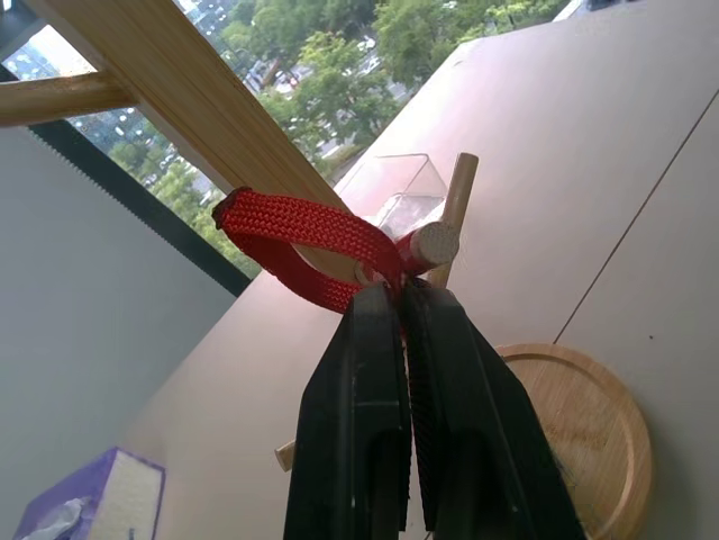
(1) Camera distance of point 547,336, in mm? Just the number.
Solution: 288
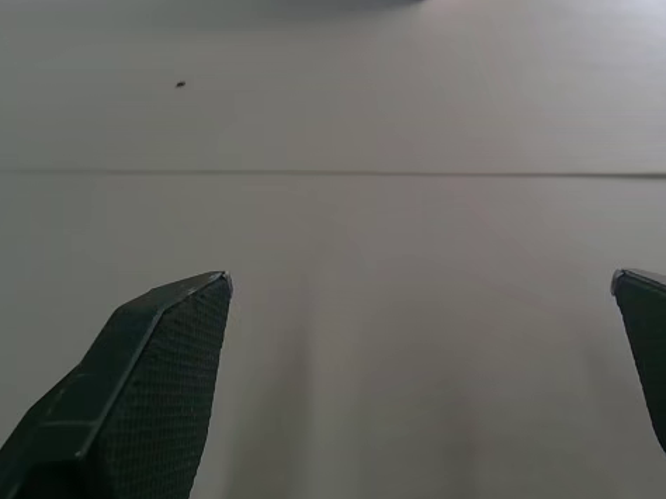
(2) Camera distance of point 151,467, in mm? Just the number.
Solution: 68
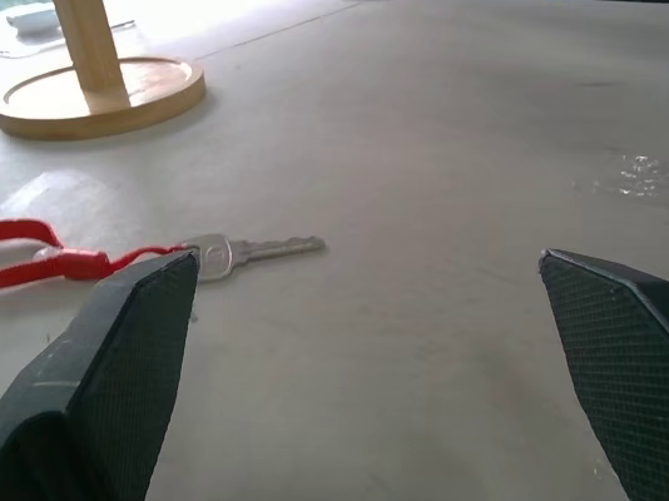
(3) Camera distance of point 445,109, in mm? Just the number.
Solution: 299
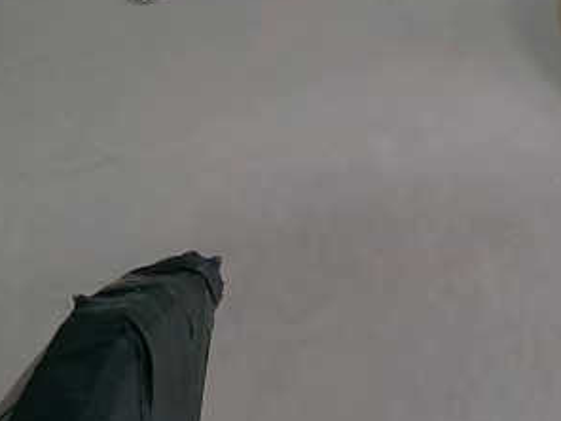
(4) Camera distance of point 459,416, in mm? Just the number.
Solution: 167
